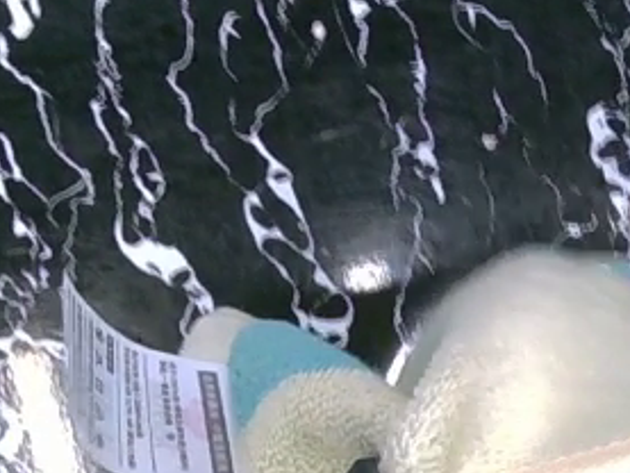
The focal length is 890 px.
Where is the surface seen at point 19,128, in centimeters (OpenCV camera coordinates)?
(-12.0, -4.3, 38.8)

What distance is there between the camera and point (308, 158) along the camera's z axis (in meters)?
0.401

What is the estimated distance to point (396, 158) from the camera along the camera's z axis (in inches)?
16.01

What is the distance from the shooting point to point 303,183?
0.400 meters

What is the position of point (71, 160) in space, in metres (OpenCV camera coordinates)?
(-0.100, -0.030, 0.389)

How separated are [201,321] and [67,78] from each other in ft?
0.374

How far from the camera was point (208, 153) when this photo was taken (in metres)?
0.396

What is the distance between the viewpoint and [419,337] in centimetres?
40.2

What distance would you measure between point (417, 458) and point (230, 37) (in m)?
0.299

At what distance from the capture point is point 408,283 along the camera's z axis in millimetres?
404

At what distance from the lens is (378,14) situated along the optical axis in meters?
0.410

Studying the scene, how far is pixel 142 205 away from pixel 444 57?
0.150 m

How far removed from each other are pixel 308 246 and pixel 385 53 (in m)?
0.093

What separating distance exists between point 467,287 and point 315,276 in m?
0.071

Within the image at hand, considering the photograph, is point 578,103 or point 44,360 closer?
point 44,360

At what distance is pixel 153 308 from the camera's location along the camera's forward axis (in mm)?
389

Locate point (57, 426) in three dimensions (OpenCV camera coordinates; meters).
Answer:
(-0.108, 0.081, 0.381)

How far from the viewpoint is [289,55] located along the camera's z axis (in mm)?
403

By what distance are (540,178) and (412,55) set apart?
0.266 feet
